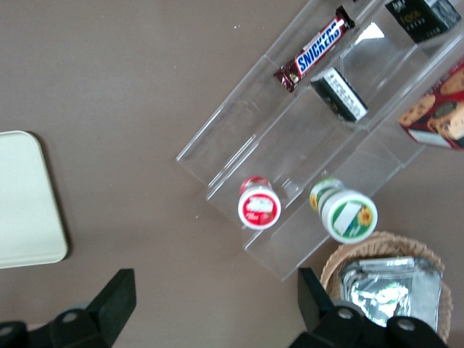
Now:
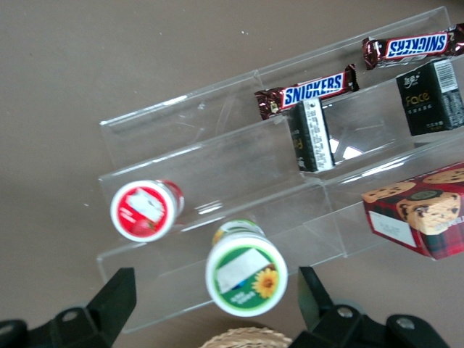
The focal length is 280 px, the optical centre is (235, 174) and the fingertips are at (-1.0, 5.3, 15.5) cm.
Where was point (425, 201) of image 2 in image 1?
[446, 116]
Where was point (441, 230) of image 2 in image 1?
out of view
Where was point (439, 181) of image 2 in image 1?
[453, 89]
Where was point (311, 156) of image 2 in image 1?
[347, 112]
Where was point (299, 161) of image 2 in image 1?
[338, 116]
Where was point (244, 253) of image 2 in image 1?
[344, 207]
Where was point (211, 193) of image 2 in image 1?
[286, 169]
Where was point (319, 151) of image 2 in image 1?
[352, 105]
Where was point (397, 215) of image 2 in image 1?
[430, 131]
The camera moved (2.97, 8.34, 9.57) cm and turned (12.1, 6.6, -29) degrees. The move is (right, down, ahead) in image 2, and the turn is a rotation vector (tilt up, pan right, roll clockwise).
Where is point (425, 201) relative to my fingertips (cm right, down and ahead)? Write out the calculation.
In image 1: (446, 116)
Lens distortion: small
Without the rotation = (446, 116) rotated by (-12.1, -6.6, 29) degrees = (391, 270)
Parallax in y = 270 - 201 = 69 px
Pixels from centre = 270 - 174 = 96 px
Depth = (focal length * move down - pixels from centre * move ahead) / parallax = (280 * 8.34 - 96 * 9.57) / 69 = (2335.2 - 918.72) / 69 = 1416.48 / 69 = 20.5 cm
Right of the camera = (x - centre x) * depth / focal length = (425 - 235) * 20.5 / 280 = 13.9 cm
Down from the camera = (y - centre y) * depth / focal length = (201 - 174) * 20.5 / 280 = 2.0 cm
Offset = (right, down, depth) - fingertips = (13.9, 2.0, 20.5) - (-1.0, 5.3, 15.5) = (14.9, -3.3, 5.0) cm
Between the fingers? no
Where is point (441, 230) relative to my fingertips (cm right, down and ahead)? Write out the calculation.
In image 1: out of view, so can't triangulate
Estimated depth ≈ 19.2 cm
Right of the camera ≈ 14.3 cm
Down from the camera ≈ 3.9 cm
Offset = (right, down, depth) - fingertips = (14.3, 3.9, 19.2) - (-1.0, 5.3, 15.5) = (15.3, -1.4, 3.7) cm
Between the fingers? no
